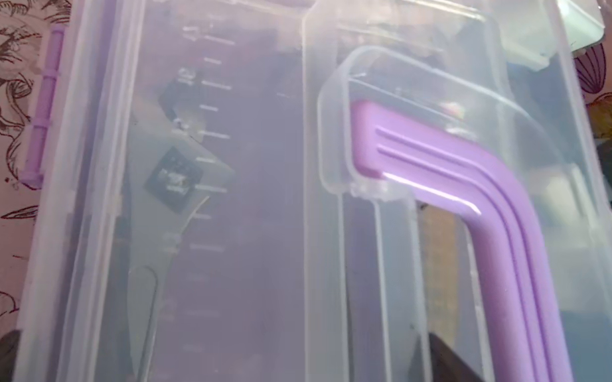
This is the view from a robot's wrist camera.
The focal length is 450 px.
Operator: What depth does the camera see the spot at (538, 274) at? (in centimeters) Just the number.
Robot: 12.2
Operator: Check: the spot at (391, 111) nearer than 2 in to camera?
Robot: no
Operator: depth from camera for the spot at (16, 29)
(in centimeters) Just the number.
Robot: 16.7
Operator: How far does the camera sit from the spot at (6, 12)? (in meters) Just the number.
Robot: 0.164
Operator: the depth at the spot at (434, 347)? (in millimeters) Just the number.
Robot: 94
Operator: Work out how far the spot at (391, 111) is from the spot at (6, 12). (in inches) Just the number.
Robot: 6.5
